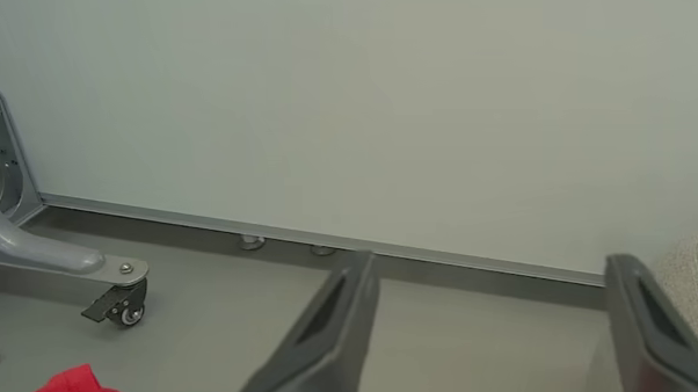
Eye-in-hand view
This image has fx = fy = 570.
**Question:** Say whether the surface at (484, 341) sits closer to the lens than the surface at (648, 345) does.
**Answer:** No

**Question:** In this photo, does the surface at (49, 102) lie less than 40 cm from the point the shot was taken from?
**Answer:** No

**Question:** Of the surface at (159, 319) and the surface at (503, 379), which lies nearer to the camera?
**Answer:** surface at (503, 379)

**Question:** Distance, the surface at (159, 319) to the surface at (49, 102)? I need it in cm.
**Answer:** 31.4

**Question:** Compute the depth of the surface at (283, 232) in camera coordinates. I need it in cm.
**Answer:** 83.4

**Question:** How far from the camera would you say the surface at (49, 251) is? I need it in cm.
**Answer:** 78.1

